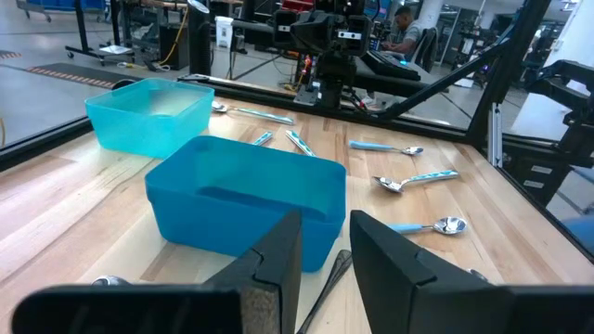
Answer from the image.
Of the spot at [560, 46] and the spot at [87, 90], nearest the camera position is the spot at [87, 90].
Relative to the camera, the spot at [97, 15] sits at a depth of 4.5 meters.
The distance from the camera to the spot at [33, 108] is 2.4 meters.
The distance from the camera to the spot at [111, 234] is 0.3 meters.
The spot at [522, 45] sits 0.6 meters from the camera.
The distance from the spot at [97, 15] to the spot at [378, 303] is 5.8 meters.
